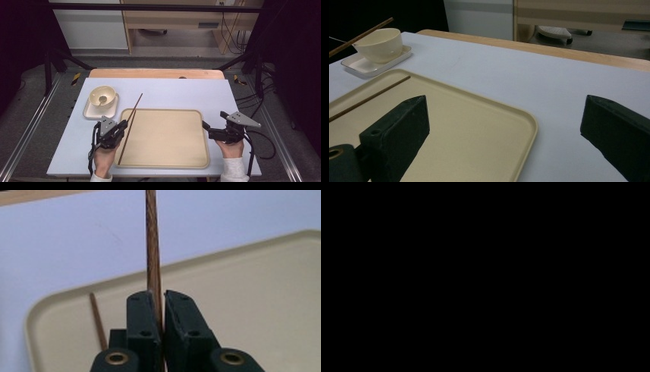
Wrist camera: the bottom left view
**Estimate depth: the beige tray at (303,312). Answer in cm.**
28.0 centimetres

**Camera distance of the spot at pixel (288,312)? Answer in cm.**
27.7 centimetres

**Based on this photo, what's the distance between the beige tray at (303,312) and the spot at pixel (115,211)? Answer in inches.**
10.3 inches

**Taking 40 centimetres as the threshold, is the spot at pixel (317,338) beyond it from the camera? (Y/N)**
N

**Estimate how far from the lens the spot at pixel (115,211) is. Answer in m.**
0.391 metres

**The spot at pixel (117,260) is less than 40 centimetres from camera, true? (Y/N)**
Y

